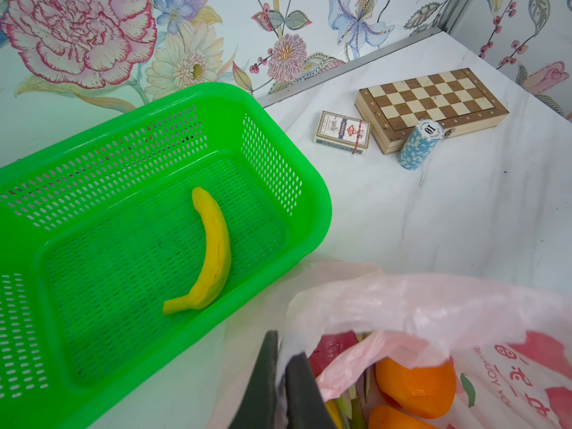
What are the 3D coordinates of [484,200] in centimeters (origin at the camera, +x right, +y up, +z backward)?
(31.8, 2.2, -39.1)

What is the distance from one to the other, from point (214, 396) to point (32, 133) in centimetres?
39.8

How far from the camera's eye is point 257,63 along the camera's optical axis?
17.01 inches

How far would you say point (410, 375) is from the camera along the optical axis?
0.813 feet

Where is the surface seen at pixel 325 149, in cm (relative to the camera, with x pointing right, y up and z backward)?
(6.7, 10.5, -41.4)

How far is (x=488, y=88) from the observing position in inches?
17.91

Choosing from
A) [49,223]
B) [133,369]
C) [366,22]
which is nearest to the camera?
[133,369]

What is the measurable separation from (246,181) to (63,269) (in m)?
0.26

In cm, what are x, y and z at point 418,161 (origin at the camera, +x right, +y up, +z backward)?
(21.0, 8.0, -38.5)

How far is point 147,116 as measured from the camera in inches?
11.79

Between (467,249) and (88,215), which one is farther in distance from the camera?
(467,249)

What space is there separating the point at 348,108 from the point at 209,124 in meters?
0.26

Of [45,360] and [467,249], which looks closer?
[45,360]

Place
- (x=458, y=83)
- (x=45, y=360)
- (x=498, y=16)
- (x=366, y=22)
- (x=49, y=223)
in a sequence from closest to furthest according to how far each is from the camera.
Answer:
(x=45, y=360) → (x=49, y=223) → (x=458, y=83) → (x=366, y=22) → (x=498, y=16)

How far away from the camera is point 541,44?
508mm

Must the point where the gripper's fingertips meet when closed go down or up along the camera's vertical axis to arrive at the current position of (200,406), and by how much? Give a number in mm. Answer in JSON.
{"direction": "down", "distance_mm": 145}

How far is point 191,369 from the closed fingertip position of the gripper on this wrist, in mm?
239

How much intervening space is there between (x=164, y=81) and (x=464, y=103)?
20.30 inches

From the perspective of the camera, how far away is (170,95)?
310 mm

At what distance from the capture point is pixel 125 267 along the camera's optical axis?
312 millimetres

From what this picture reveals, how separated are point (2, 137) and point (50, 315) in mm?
225

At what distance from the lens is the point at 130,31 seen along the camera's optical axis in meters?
0.30

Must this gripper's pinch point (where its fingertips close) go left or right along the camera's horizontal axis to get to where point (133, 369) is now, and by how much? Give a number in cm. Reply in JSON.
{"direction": "left", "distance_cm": 11.8}

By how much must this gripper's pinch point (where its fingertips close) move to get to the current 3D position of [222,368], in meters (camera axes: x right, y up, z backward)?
(-0.070, -0.116, -0.182)

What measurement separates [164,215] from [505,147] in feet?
1.93

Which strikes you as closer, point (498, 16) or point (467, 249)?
point (467, 249)

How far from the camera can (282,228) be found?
34.6 cm
